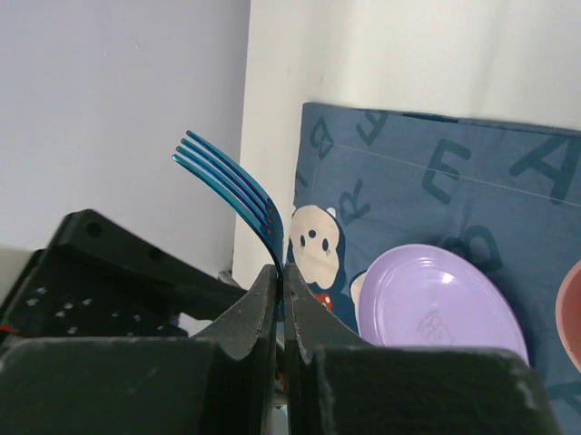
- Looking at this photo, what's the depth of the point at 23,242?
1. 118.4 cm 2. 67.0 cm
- 2
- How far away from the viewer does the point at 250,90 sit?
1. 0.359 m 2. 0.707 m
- 2
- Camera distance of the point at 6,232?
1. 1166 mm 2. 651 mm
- 2
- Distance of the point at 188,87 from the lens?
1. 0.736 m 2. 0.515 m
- 1
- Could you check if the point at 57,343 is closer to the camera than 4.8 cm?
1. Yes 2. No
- 1
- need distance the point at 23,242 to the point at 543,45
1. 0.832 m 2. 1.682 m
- 1
